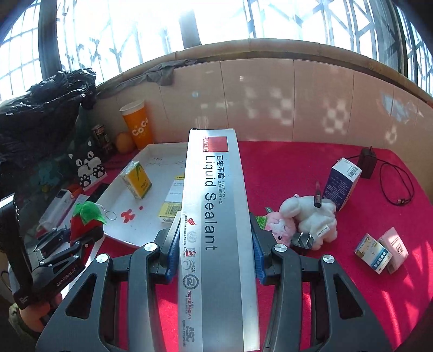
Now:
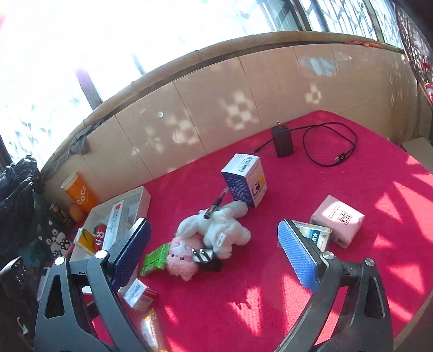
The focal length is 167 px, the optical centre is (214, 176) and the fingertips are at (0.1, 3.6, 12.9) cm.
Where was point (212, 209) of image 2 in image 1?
[319, 199]
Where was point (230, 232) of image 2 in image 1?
[332, 226]
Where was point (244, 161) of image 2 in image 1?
[351, 168]
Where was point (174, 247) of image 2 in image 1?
[272, 224]
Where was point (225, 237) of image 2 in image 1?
[328, 230]
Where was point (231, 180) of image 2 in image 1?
[336, 179]
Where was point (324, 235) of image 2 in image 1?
[389, 256]
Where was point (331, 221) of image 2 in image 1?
[392, 248]
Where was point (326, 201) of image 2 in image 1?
[391, 230]
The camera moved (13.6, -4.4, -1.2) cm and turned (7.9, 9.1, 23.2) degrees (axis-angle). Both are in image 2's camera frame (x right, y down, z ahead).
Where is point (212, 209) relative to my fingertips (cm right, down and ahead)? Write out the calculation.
In image 1: (319, 199)
Lens distortion: too large to triangulate
Depth by eye ≈ 25.0 cm
Right of the camera = (x − centre x) × depth ÷ focal length = (212 − 214) × 25.0 ÷ 167 = -0.3 cm
Down from the camera = (y − centre y) × depth ÷ focal length = (209 − 176) × 25.0 ÷ 167 = 4.9 cm
From the fingertips = (right, down, depth) − fingertips = (-0.3, 4.9, 25.0) − (0.1, 3.6, 12.9) = (-0.4, 1.3, 12.1) cm
Between the fingers? no
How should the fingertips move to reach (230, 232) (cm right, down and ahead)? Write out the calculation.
In image 1: (332, 226)
Lens distortion: too large to triangulate
Depth by eye ≈ 21.8 cm
Right of the camera ≈ 2.1 cm
Down from the camera ≈ 7.6 cm
From the fingertips = (right, down, depth) − fingertips = (2.1, 7.6, 21.8) − (0.1, 3.6, 12.9) = (2.0, 4.0, 8.9) cm
Between the fingers? no
